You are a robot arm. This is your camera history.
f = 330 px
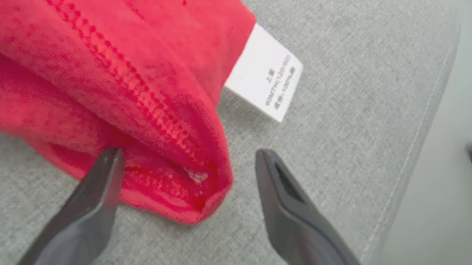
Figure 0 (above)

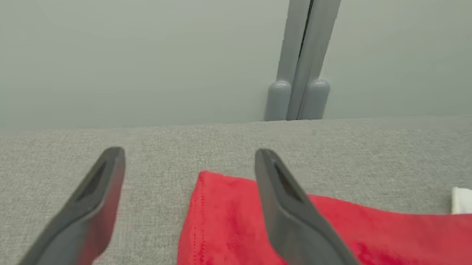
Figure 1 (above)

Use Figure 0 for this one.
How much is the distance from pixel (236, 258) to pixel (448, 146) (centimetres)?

82

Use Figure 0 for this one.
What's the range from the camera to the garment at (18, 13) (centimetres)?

6

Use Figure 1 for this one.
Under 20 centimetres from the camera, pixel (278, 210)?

Yes.

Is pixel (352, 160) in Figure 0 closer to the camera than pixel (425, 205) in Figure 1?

Yes.

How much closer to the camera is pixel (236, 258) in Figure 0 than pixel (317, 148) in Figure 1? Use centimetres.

18

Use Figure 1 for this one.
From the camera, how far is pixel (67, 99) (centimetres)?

56

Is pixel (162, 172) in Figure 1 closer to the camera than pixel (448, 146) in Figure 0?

Yes.

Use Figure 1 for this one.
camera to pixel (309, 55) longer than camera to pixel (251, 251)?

Yes.

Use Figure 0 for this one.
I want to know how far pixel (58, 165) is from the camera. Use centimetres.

9

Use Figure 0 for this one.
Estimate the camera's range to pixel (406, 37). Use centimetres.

27

